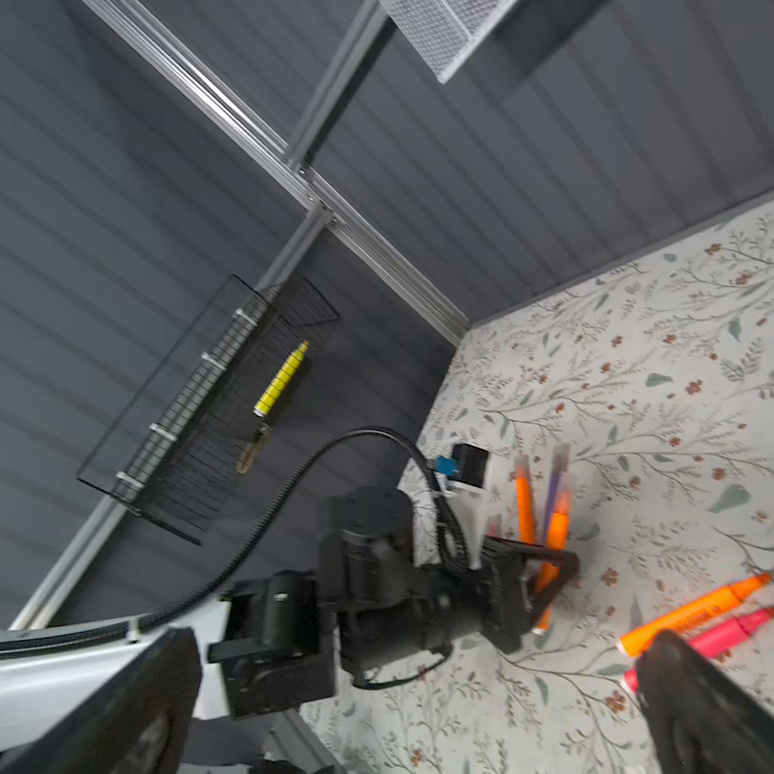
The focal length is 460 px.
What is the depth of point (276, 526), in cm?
75.9
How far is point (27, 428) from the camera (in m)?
0.60
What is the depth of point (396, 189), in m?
0.81
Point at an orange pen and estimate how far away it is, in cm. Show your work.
Location: (726, 599)
Edges: (621, 650), (771, 575)
Span in pixels = sqrt((771 - 621)**2 + (650 - 575)**2) = 168 px
Actual span ~ 12.2 cm
Depth = focal length * actual span / span in pixels = 460 * 12.2 / 168 = 33.4 cm
